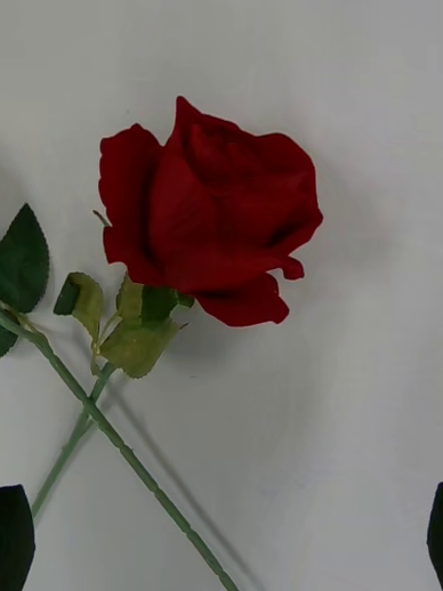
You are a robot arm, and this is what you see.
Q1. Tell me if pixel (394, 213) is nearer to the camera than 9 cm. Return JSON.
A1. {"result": false}

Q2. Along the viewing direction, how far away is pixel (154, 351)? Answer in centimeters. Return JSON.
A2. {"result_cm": 19.4}

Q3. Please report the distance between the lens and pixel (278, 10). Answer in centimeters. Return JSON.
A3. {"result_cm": 17.2}

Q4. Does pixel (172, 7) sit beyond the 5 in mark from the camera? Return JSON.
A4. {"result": true}

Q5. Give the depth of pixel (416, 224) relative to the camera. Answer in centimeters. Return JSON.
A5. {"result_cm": 18.2}

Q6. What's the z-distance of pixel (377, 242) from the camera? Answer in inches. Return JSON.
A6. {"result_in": 7.4}

